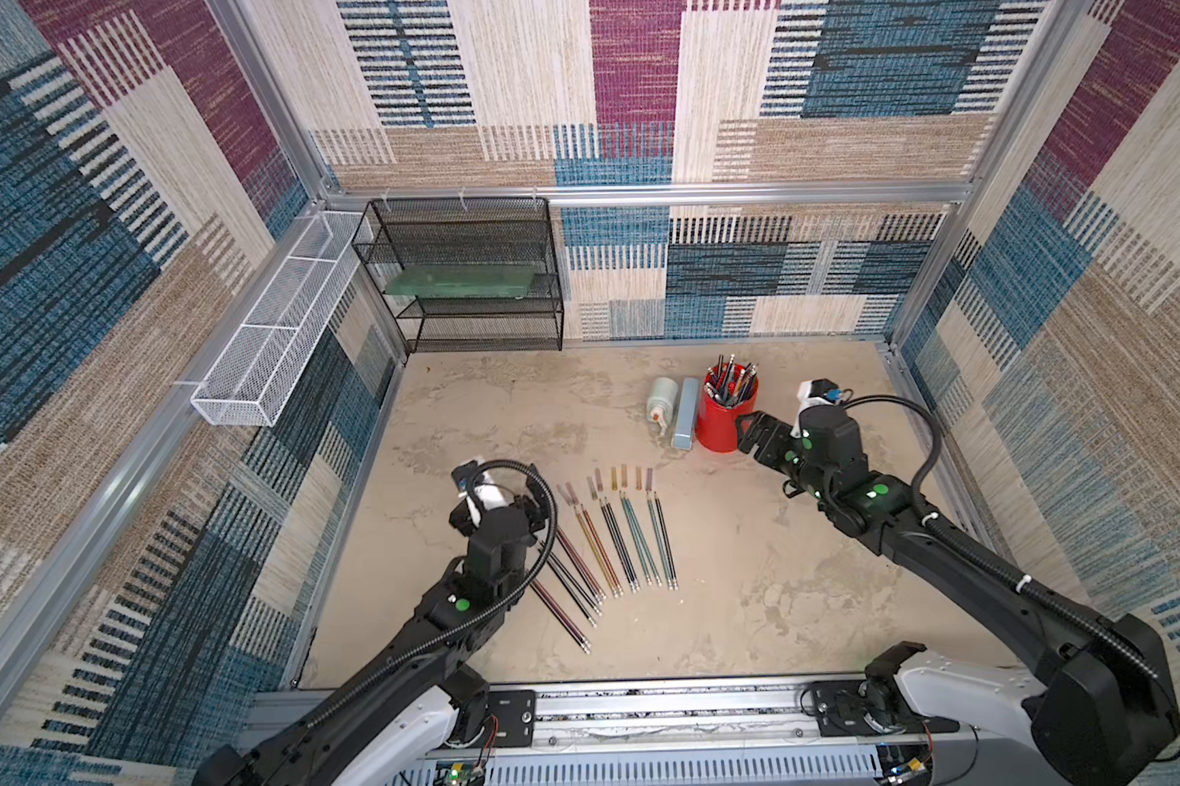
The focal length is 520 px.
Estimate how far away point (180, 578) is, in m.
0.656
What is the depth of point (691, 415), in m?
1.027
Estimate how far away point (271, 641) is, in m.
0.816
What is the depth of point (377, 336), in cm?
117.6
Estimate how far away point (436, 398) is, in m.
1.138
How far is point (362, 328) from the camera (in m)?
1.108
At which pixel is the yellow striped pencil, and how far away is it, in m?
(615, 590), 0.862 m
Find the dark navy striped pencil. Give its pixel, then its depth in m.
(634, 586), 0.870 m
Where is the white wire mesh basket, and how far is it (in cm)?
(249, 384), 71.3 cm
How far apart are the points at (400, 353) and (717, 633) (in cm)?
94.2
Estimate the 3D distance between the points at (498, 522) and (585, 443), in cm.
45.4
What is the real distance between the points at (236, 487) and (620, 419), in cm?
65.7
